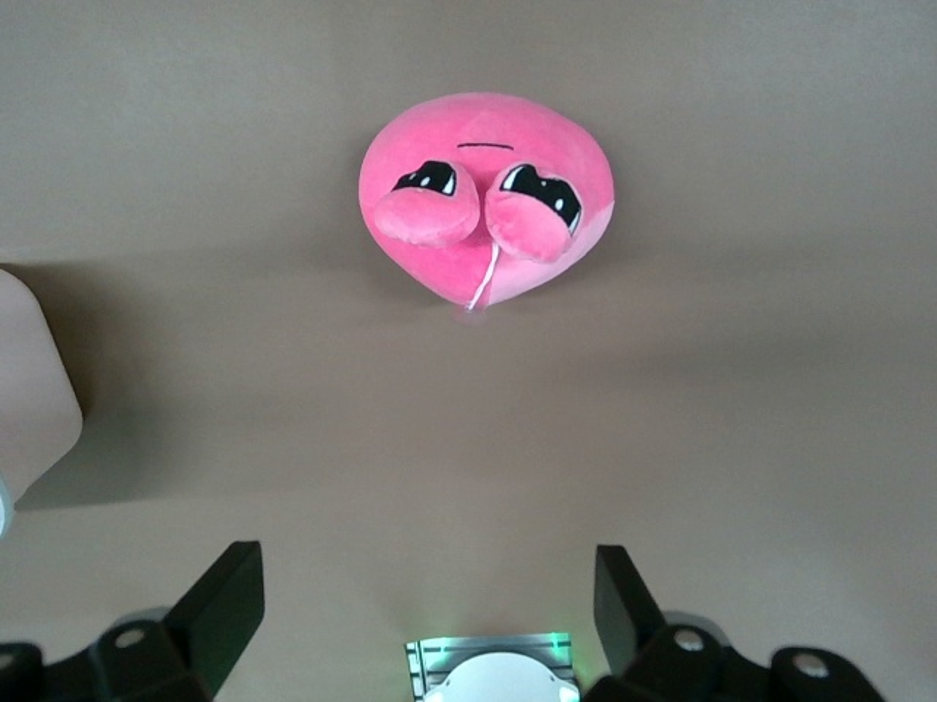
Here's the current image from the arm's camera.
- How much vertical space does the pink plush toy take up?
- 20.2 cm
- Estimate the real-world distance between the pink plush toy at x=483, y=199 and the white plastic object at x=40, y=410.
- 43.9 cm
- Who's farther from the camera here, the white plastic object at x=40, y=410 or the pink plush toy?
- The white plastic object
